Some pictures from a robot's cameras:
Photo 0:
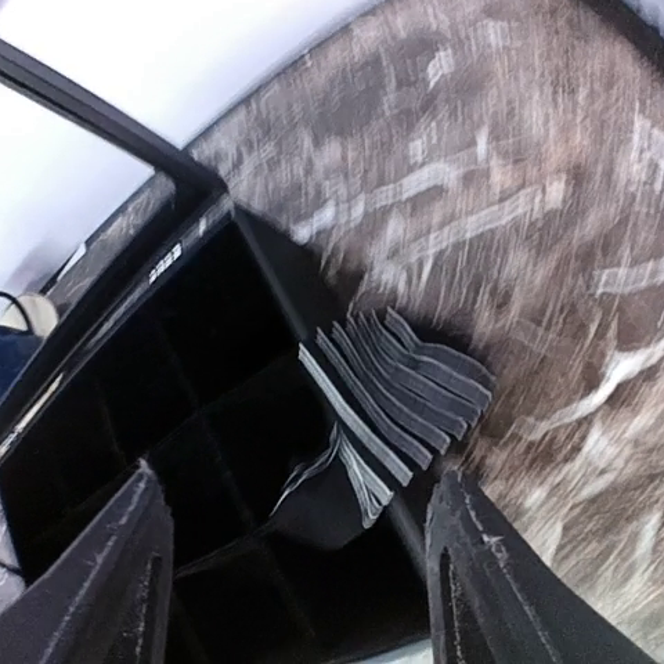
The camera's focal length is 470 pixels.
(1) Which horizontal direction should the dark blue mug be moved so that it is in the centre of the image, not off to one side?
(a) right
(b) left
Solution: a
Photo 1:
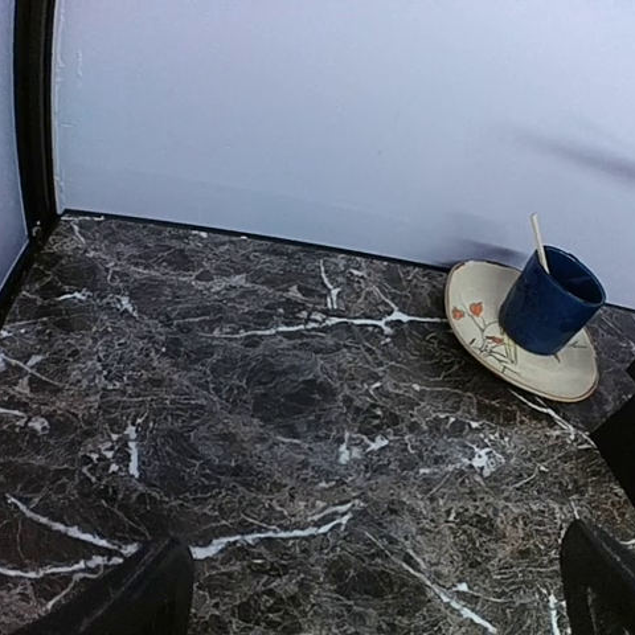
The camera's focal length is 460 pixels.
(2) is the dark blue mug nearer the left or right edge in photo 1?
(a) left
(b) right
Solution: b
